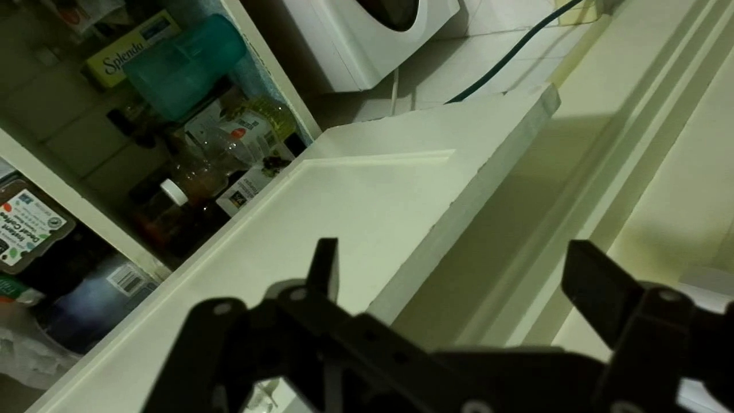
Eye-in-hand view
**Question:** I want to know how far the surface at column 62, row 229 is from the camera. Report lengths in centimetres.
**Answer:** 48.1 cm

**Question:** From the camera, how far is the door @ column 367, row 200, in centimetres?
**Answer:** 36.9 cm

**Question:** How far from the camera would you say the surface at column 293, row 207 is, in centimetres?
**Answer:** 47.4 cm

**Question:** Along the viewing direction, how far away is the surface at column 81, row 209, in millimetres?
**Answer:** 486 mm

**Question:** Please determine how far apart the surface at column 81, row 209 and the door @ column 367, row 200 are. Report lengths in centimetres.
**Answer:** 35.1 cm

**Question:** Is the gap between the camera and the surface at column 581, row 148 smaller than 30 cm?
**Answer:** no

